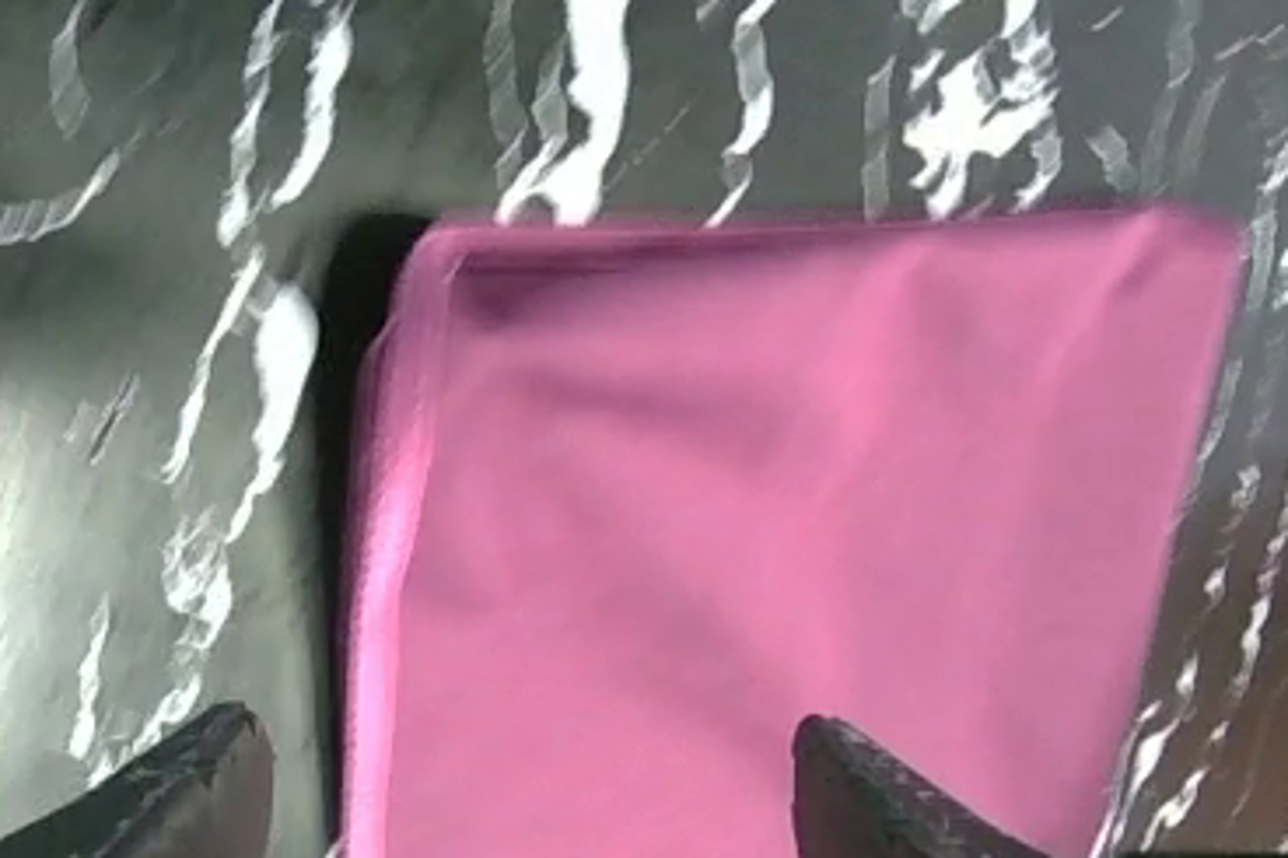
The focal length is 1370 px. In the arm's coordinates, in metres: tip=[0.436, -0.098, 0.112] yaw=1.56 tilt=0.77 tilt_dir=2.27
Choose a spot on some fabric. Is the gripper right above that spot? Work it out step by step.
Fabric: pixel (705, 488)
Where the gripper would land: (191, 493)
Gap right in the image ≈ 0.108 m
Gap up in the image ≈ -0.019 m
Image right, in the arm's axes = (cos(yaw), sin(yaw)) = (cos(1.56), sin(1.56)) = (0.011, 1.000)
Image up, in the arm's axes = (-sin(yaw), cos(yaw)) = (-1.000, 0.011)
Move = gap right · image right + gap up · image up = 0.108 · (0.011, 1.000) + (-0.019) · (-1.000, 0.011) = (0.020, 0.108) m
New position = tip + move = (0.436, -0.098) + (0.020, 0.108) = (0.456, 0.010) m
Length of the move = √(0.020² + 0.108²) = 0.110 m
Lined up (within 0.02 m)? 0.110 ≥ 0.02, so no
